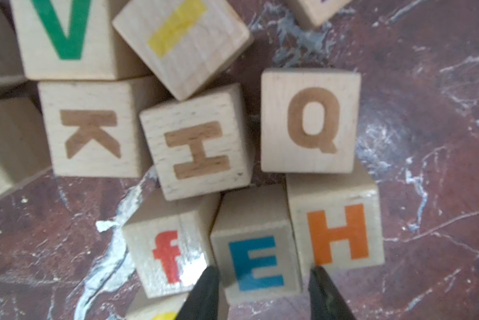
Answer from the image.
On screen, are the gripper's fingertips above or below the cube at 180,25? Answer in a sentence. In the 2D image, the gripper's fingertips are below the cube at 180,25.
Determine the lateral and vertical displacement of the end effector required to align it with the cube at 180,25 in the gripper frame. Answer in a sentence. Aligning the claw with the cube at 180,25 in the tool frame takes 2.5 centimetres to the left and 7.8 centimetres up.
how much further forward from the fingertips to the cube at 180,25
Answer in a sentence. The along-axis distance from the fingertips to the cube at 180,25 works out to 1.9 centimetres.
